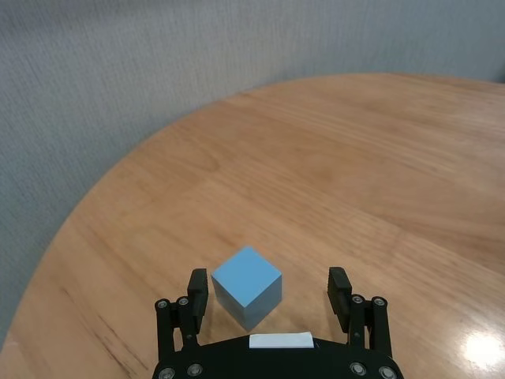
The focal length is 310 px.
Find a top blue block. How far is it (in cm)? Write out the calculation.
Position in the image: (246, 274)
Edge pixels: (229, 292), (263, 258)
Size in the image = sqrt((263 - 229)^2 + (292 - 258)^2) = 48 px
Physical size ≈ 2.8 cm
Distance from the camera = focal length * physical size / size in the image = 310 * 2.8 / 48 = 18.1 cm
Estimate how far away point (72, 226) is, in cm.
25.9
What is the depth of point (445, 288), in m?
0.195
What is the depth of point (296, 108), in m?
0.383
